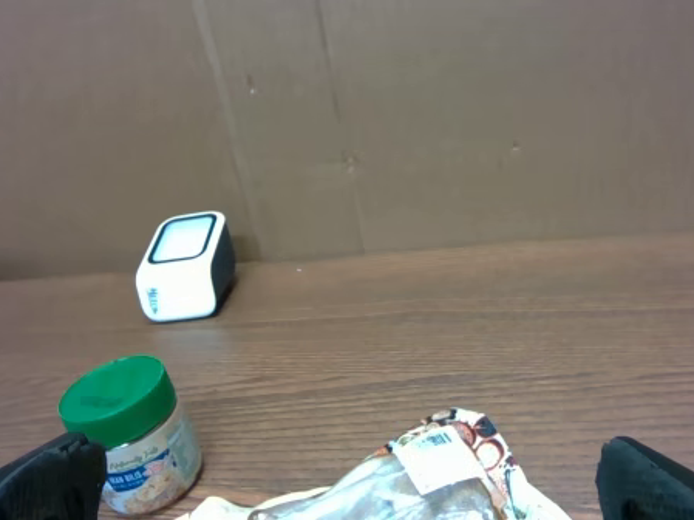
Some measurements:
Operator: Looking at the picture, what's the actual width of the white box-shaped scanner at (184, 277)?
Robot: 10.8 centimetres.
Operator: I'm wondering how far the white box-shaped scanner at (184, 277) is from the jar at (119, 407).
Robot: 26.9 centimetres.
